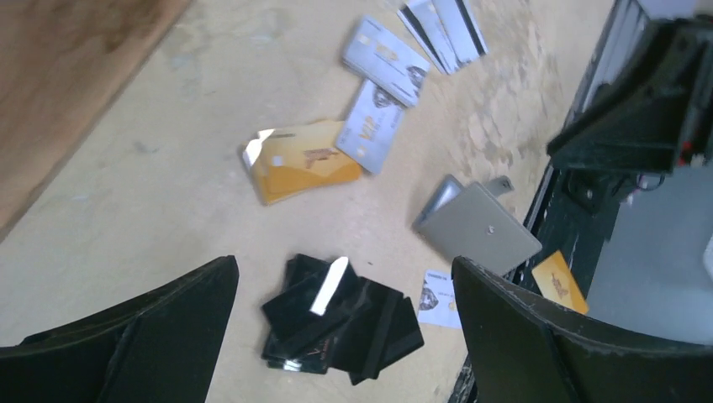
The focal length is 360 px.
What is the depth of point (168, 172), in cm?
28.4
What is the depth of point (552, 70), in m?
0.496
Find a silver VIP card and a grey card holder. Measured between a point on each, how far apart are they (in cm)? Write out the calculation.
Silver VIP card: at (365, 138), depth ≈ 34.9 cm
Grey card holder: at (467, 226), depth ≈ 35.7 cm
Difference across the image ≈ 13.2 cm
Depth difference = 35.7 - 34.9 = 0.8 cm
Distance = sqrt(difference across the image^2 + depth difference^2) = sqrt(13.2^2 + 0.8^2) = 13.2 cm
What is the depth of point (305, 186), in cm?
31.8
